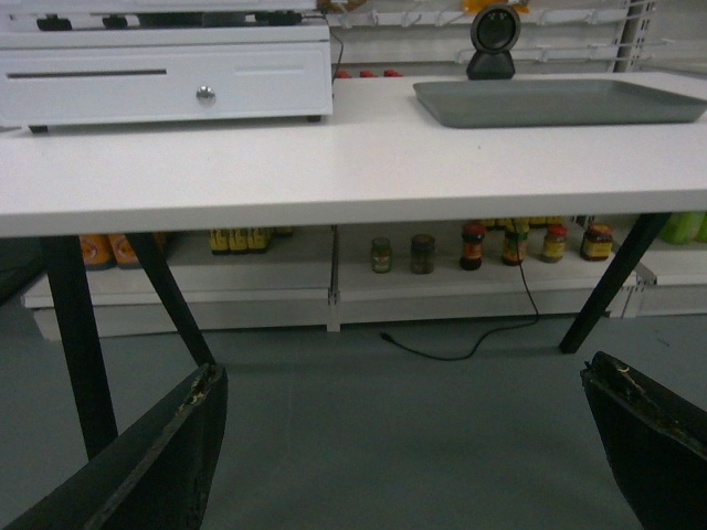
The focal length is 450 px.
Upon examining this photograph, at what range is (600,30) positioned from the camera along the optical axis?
1336mm

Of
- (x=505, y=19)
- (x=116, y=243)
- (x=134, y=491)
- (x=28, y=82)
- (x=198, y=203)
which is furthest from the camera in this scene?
(x=116, y=243)

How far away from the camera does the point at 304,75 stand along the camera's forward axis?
531 mm

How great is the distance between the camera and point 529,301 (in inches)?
52.85

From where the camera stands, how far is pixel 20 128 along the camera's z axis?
1.890 ft

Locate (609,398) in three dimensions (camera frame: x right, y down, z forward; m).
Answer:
(0.051, 0.026, 0.091)

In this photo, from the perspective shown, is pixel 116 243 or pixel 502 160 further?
pixel 116 243

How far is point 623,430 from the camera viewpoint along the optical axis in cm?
8.6

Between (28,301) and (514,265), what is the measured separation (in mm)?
1424

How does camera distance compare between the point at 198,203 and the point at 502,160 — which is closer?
the point at 198,203

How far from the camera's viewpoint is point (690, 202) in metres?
0.38

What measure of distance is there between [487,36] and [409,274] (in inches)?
26.62

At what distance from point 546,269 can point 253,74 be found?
43.24 inches

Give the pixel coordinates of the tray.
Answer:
(558, 101)

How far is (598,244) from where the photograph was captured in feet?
4.41

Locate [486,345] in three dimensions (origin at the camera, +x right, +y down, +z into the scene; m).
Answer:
(0.372, 0.214, 1.318)

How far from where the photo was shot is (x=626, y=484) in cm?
8.6

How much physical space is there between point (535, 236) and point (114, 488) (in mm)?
1604
